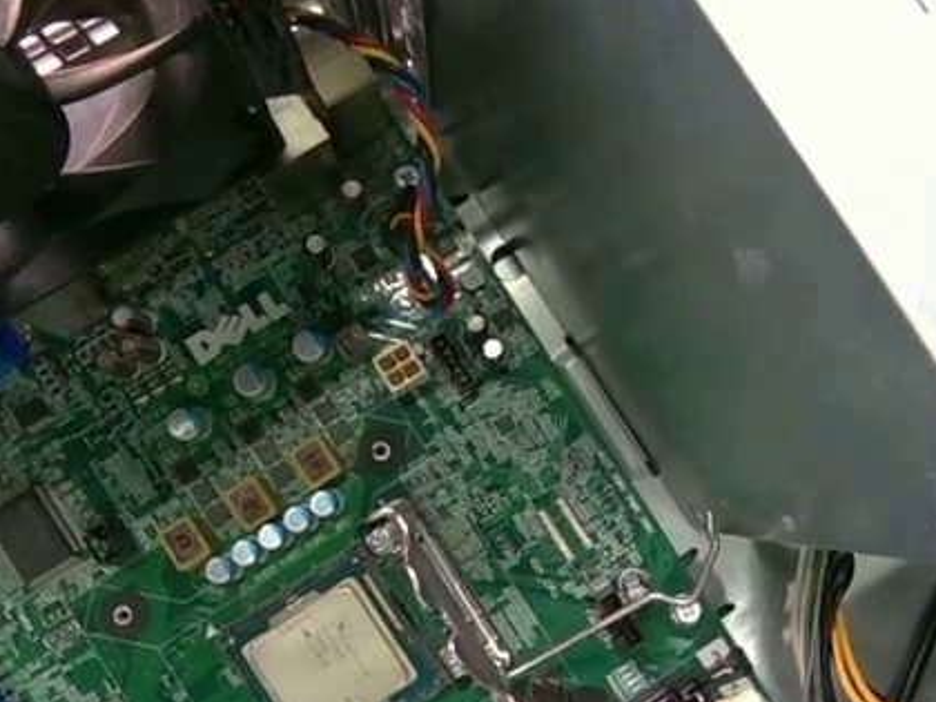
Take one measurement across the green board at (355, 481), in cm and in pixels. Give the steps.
Actual size: about 15.9 cm
Edges: (5, 693), (551, 364)
Size in the image = sqrt((551 - 5)^2 + (693 - 364)^2) = 637 px
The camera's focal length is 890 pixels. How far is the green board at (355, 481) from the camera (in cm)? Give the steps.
Distance = focal length * actual size / size in the image = 890 * 15.9 / 637 = 22.2 cm
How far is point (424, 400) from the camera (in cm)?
22.8
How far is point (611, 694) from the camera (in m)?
0.226
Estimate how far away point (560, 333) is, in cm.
23.9
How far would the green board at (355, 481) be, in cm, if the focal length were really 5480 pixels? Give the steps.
Distance = focal length * actual size / size in the image = 5480 * 15.9 / 637 = 136.8 cm
